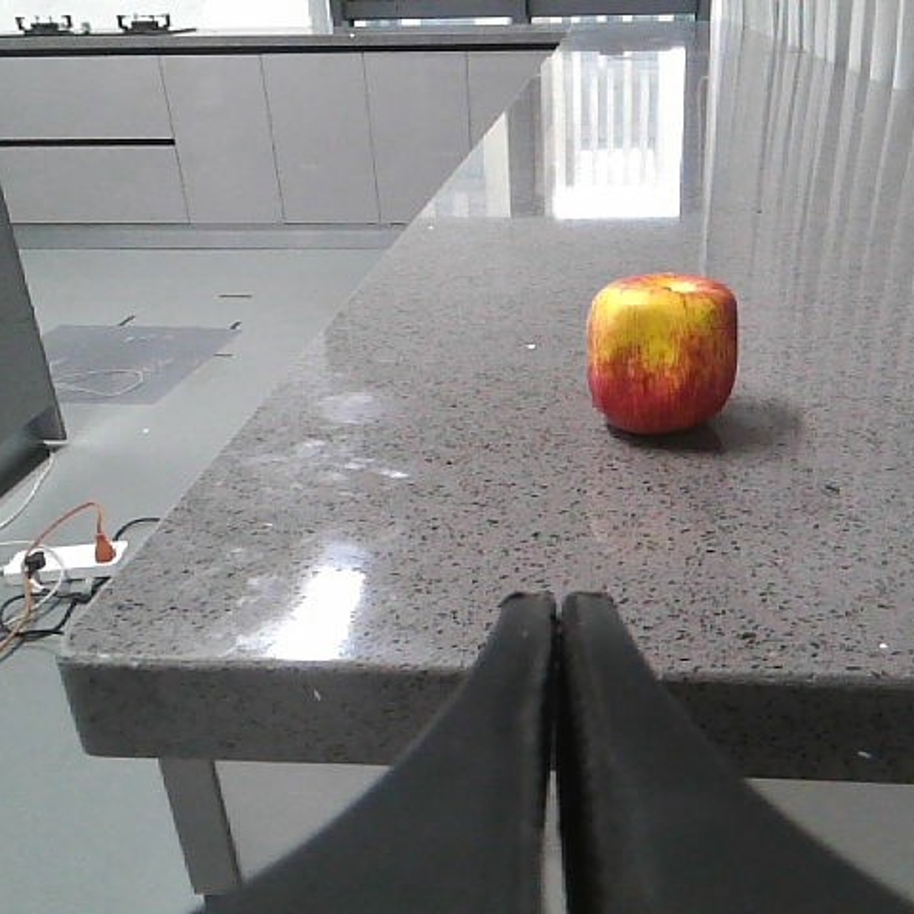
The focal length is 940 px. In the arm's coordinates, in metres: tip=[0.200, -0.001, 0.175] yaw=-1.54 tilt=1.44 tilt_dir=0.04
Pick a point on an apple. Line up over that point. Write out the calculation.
Apple: at (663, 353)
Spot straight below the gripper: below the picture
Offset right in the picture ≈ 0.044 m
Offset up in the picture ≈ 0.267 m
Picture right, in the arm's axes = (cos(yaw), sin(yaw)) = (cos(-1.54), sin(-1.54)) = (0.031, -1.000)
Picture up, in the arm's axes = (-sin(yaw), cos(yaw)) = (1.000, 0.031)
Move = offset right × picture right + offset up × picture up = 0.044 × (0.031, -1.000) + 0.267 × (1.000, 0.031) = (0.268, -0.036) m
Goal = tip + move = (0.200, -0.001) + (0.268, -0.036) = (0.468, -0.037) m
Length of the move = √(0.268² + (-0.036)²) = 0.270 m
Already lined up (within 0.02 m)? 0.270 ≥ 0.02, so no
